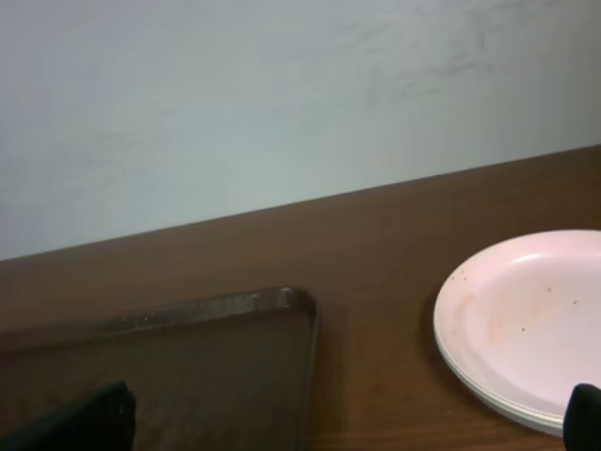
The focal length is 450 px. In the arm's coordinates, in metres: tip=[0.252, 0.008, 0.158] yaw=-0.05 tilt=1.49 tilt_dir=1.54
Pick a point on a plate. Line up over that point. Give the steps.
Plate: at (571, 308)
Going straight down, the gripper lands: below the image
Error right in the image ≈ 0.131 m
Error up in the image ≈ 0.198 m
Image right, in the arm's axes = (cos(yaw), sin(yaw)) = (cos(-0.05), sin(-0.05)) = (0.999, -0.050)
Image up, in the arm's axes = (-sin(yaw), cos(yaw)) = (0.050, 0.999)
Move = error right × image right + error up × image up = 0.131 × (0.999, -0.050) + 0.198 × (0.050, 0.999) = (0.141, 0.191) m
Goal = tip + move = (0.252, 0.008) + (0.141, 0.191) = (0.393, 0.199) m
Length of the move = √(0.141² + 0.191²) = 0.237 m
Lined up before moving (within 0.02 m)? 0.237 ≥ 0.02, so no
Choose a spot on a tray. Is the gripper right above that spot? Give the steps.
Tray: at (210, 358)
Going straight down, the gripper lands: below the image
Error right in the image ≈ -0.158 m
Error up in the image ≈ 0.218 m
Image right, in the arm's axes = (cos(yaw), sin(yaw)) = (cos(-0.05), sin(-0.05)) = (0.999, -0.050)
Image up, in the arm's axes = (-sin(yaw), cos(yaw)) = (0.050, 0.999)
Move = error right × image right + error up × image up = -0.158 × (0.999, -0.050) + 0.218 × (0.050, 0.999) = (-0.147, 0.226) m
Goal = tip + move = (0.252, 0.008) + (-0.147, 0.226) = (0.105, 0.234) m
Length of the move = √((-0.147)² + 0.226²) = 0.270 m
Lined up (within 0.02 m)? 0.270 ≥ 0.02, so no
